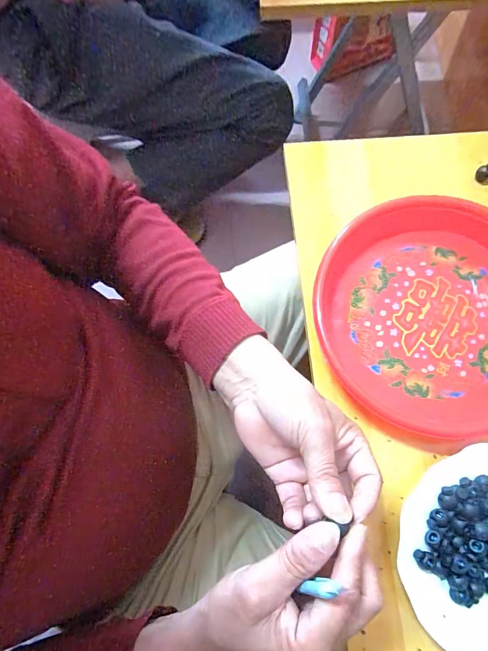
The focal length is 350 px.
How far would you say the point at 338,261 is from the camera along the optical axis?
1.304 feet

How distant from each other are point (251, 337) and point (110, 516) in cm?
23.9

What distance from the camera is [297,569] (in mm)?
175

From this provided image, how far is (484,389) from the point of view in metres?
0.327

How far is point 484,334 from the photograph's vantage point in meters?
0.353

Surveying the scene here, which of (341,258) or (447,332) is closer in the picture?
(447,332)

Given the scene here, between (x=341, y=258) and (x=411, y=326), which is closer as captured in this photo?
(x=411, y=326)

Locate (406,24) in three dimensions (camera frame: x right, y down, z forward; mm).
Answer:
(317, -538, 787)

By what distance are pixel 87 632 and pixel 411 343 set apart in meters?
0.427

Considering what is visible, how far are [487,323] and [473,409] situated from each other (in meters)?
0.097

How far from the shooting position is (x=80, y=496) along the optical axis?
1.106 feet

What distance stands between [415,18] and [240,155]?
391mm

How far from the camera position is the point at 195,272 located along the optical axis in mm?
331

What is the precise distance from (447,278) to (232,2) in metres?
0.674

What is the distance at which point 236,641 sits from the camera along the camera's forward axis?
0.169 metres

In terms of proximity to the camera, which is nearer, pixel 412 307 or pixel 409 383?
pixel 409 383

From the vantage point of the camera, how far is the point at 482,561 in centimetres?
24.2

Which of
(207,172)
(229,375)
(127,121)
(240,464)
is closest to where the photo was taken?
(229,375)

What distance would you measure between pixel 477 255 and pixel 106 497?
474 millimetres

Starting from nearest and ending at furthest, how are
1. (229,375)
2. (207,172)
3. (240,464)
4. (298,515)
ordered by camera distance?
(298,515) < (229,375) < (240,464) < (207,172)

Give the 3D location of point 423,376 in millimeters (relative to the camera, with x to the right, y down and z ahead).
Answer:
(185, 56, 338)

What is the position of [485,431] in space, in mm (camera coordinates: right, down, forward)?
(241, 107, 309)

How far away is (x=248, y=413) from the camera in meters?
0.264
